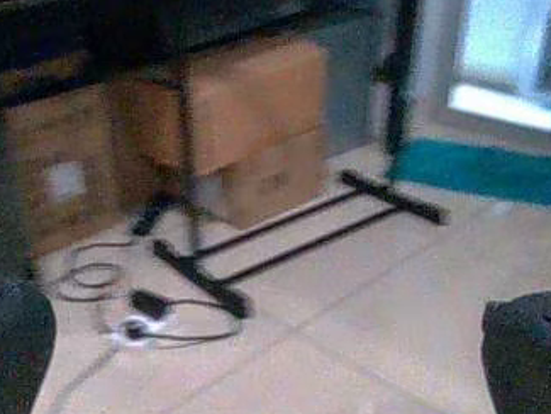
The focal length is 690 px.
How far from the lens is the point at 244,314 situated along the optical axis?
4.690ft

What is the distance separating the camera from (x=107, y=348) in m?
1.350

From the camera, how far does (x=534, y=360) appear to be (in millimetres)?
91

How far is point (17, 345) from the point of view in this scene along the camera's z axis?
82 mm

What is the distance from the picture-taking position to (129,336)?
1.328 meters
